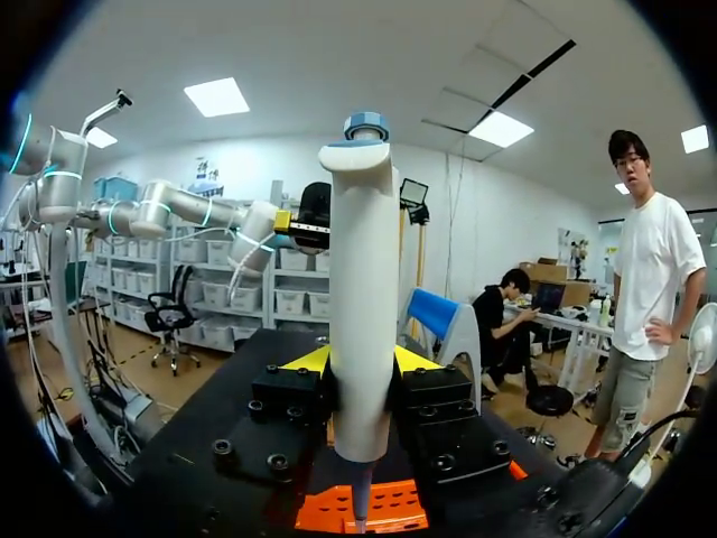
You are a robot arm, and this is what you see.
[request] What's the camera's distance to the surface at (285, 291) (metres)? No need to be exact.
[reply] roughly 2.1 m
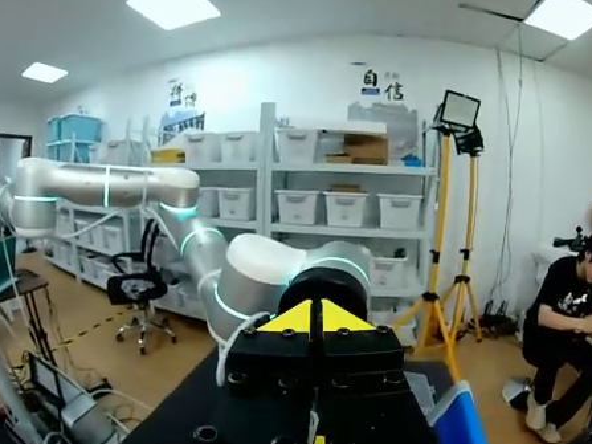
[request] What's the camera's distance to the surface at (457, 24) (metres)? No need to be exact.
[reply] roughly 1.6 m
